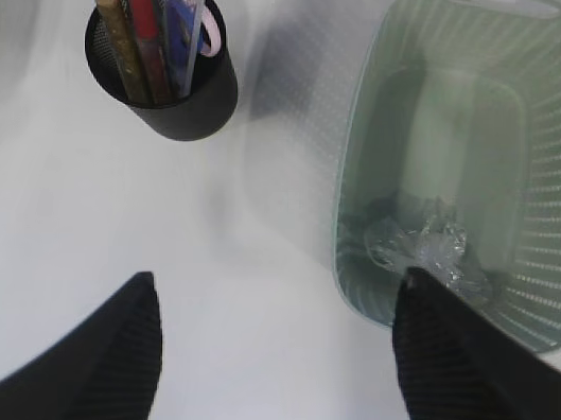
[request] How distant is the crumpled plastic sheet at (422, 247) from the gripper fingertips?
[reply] about 0.251 meters
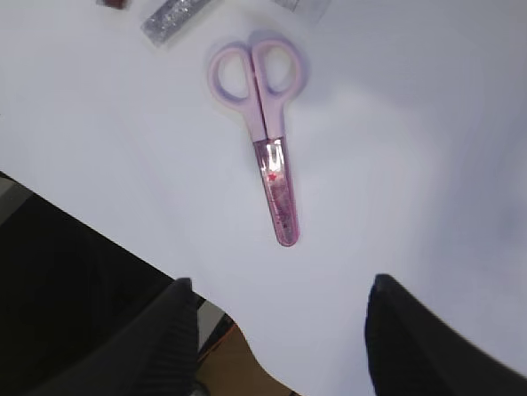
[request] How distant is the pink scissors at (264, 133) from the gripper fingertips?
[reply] about 0.148 meters
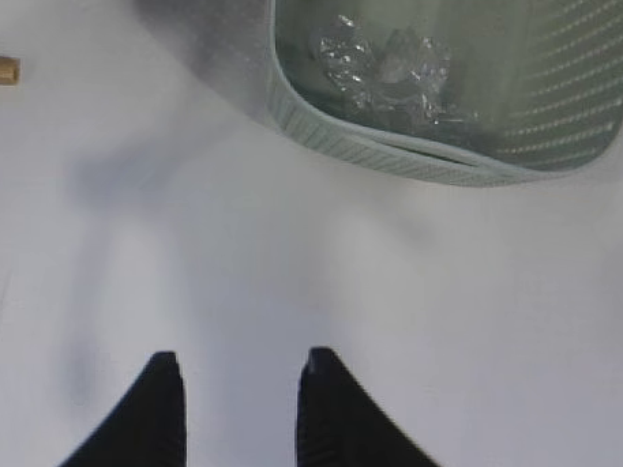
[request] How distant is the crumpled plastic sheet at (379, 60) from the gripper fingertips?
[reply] about 0.235 meters
